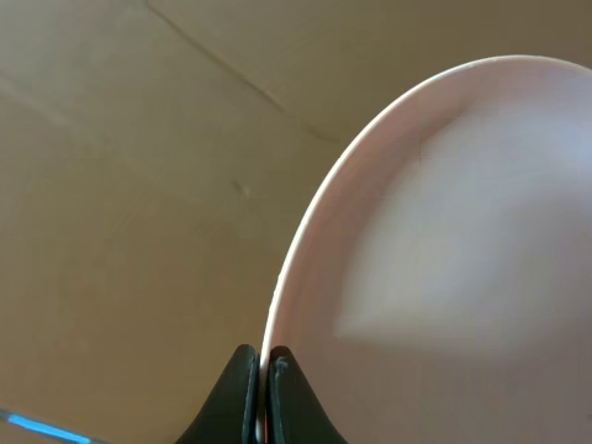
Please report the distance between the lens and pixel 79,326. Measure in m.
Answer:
Around 0.575 m
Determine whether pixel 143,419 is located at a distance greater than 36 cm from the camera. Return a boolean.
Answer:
True
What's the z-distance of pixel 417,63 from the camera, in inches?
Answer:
Around 15.5 in
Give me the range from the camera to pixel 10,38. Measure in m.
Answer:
Around 0.355 m
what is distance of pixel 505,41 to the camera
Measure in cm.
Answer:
Around 38.6 cm
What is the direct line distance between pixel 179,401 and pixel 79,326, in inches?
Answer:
Around 9.1 in
